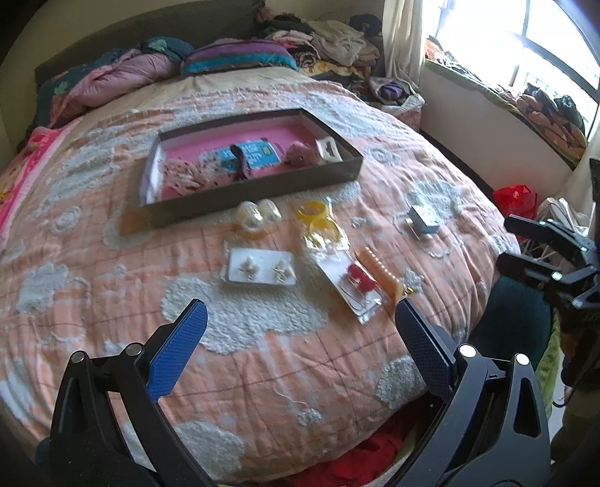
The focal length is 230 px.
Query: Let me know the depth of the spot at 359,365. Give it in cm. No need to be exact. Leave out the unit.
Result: 18
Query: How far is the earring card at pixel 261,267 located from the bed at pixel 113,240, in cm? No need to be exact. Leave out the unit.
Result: 21
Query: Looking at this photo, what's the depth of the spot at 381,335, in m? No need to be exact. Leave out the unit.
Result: 0.20
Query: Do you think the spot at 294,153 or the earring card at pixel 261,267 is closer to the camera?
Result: earring card at pixel 261,267
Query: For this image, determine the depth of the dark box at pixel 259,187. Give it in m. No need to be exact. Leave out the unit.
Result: 0.27
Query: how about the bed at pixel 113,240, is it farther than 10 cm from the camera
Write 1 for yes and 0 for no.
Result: 1
